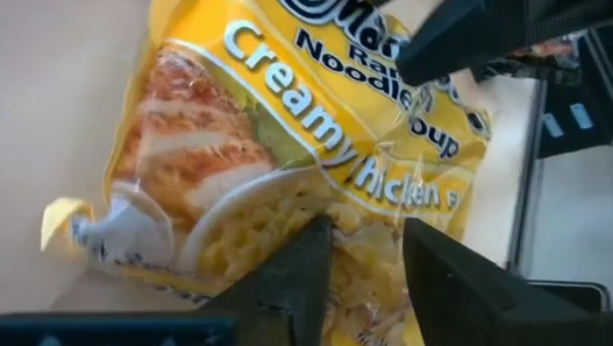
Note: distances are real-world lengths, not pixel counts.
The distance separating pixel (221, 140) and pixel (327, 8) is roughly 43 mm.
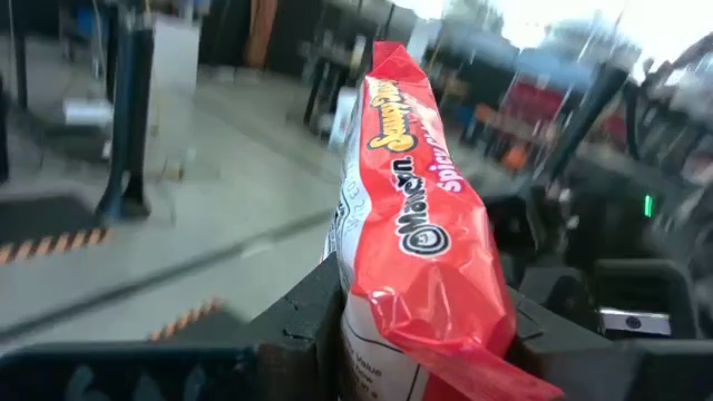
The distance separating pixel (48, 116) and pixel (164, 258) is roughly 1655 mm.
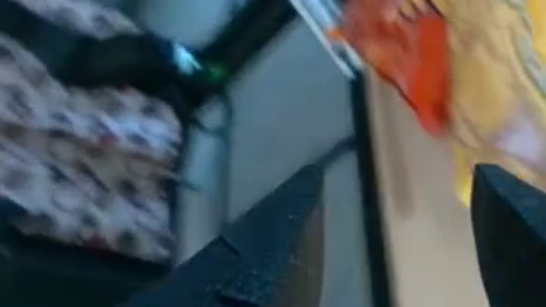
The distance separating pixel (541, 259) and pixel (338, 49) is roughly 363 mm.
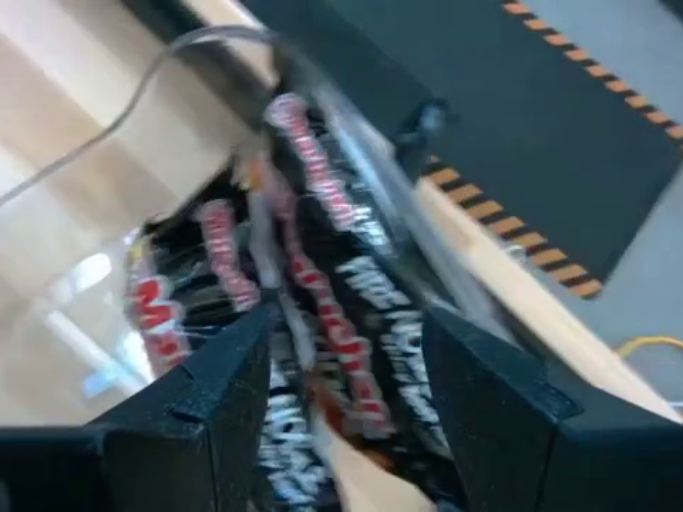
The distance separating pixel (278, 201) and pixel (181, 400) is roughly 89 mm.
